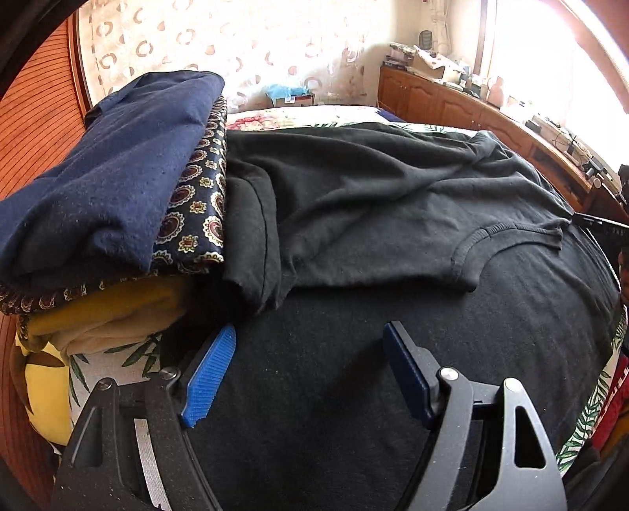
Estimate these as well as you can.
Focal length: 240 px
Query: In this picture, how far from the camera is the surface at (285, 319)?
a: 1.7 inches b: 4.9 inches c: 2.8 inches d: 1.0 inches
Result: b: 4.9 inches
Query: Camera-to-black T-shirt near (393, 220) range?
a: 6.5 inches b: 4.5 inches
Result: a: 6.5 inches
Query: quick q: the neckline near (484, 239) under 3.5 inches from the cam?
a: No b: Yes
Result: a: No
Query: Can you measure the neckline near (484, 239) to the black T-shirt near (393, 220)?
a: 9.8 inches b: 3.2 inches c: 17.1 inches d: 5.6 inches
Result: b: 3.2 inches
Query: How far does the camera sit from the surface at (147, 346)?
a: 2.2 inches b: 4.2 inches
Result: b: 4.2 inches
